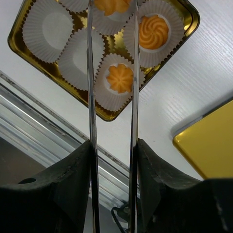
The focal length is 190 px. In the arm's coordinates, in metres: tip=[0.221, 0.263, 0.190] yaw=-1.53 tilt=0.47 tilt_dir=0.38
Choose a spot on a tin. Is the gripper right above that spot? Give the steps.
Tin: pixel (185, 11)
Going straight down, the gripper lands at: (136, 86)
Gap right in the picture ≈ 0.056 m
Gap up in the picture ≈ 0.098 m
Picture right, in the arm's axes = (cos(yaw), sin(yaw)) = (cos(-1.53), sin(-1.53)) = (0.041, -0.999)
Picture up, in the arm's axes = (-sin(yaw), cos(yaw)) = (0.999, 0.041)
Move = gap right · picture right + gap up · picture up = 0.056 · (0.041, -0.999) + 0.098 · (0.999, 0.041) = (0.100, -0.052) m
New position = tip + move = (0.221, 0.263) + (0.100, -0.052) = (0.321, 0.211) m
Length of the move = √(0.100² + (-0.052)²) = 0.113 m
Lined up (within 0.02 m)? 0.113 ≥ 0.02, so no
